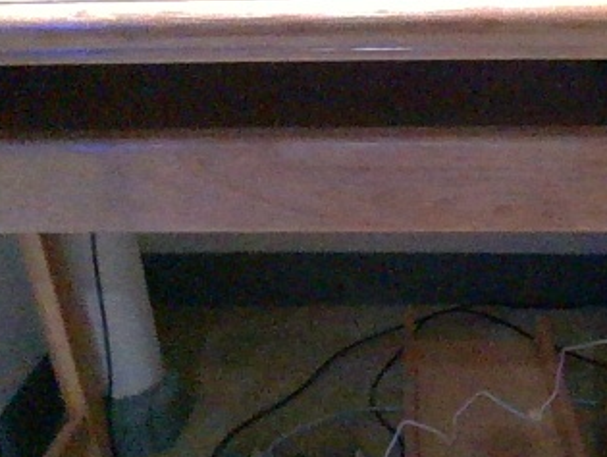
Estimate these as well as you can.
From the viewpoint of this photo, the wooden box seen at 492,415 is 3.9 ft away.
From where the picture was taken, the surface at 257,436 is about 4.3 ft away.
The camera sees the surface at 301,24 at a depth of 1.1 ft.
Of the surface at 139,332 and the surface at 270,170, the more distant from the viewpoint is the surface at 139,332.
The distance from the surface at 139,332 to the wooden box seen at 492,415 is 1.9 ft.
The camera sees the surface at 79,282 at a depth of 3.8 ft.
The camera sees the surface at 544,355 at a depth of 4.3 ft.
